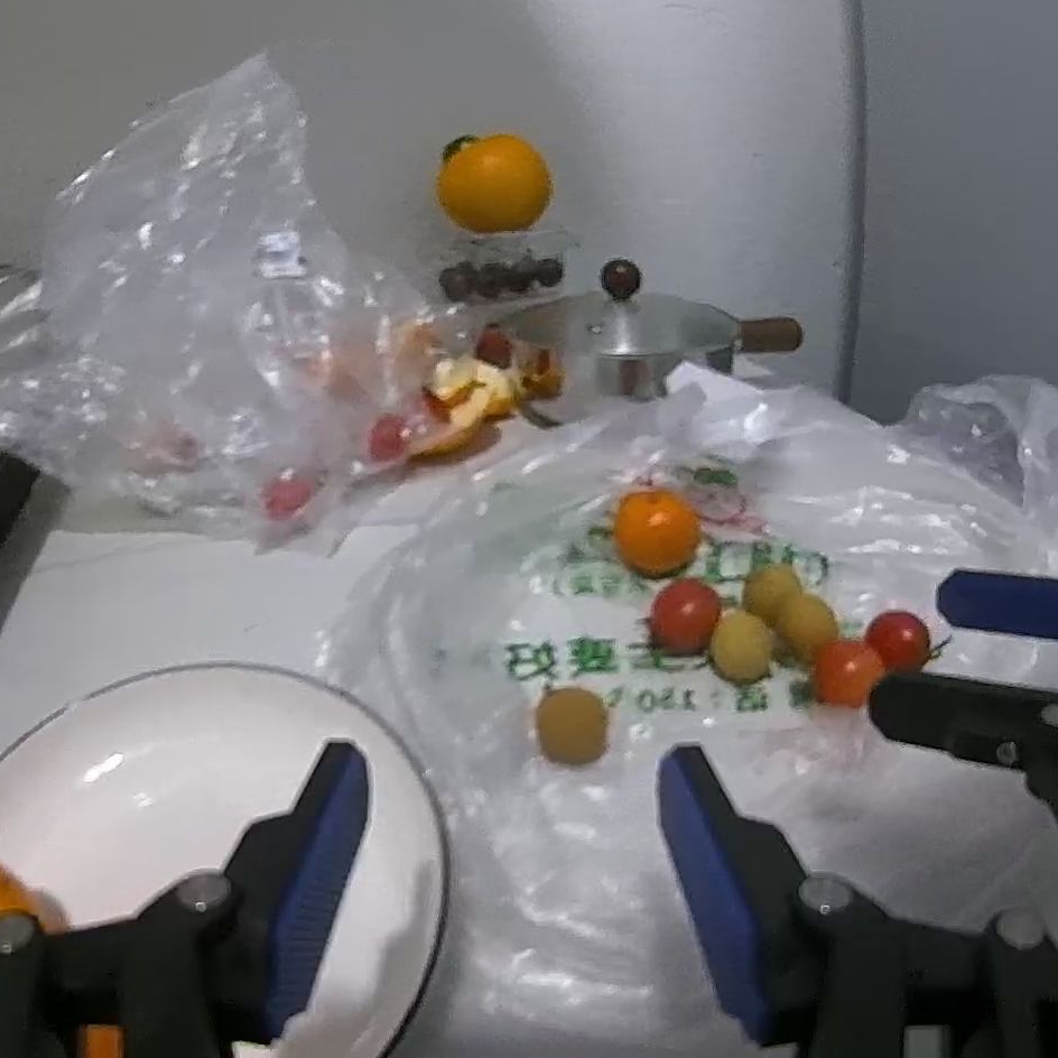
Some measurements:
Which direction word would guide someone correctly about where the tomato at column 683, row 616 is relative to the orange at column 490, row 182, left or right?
Right
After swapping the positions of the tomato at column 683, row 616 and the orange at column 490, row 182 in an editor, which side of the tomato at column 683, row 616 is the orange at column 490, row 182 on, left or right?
Right
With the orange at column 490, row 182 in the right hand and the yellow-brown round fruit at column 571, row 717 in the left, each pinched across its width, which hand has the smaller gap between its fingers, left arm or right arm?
Left arm
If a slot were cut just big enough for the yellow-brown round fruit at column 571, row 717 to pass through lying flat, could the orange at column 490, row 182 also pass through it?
No
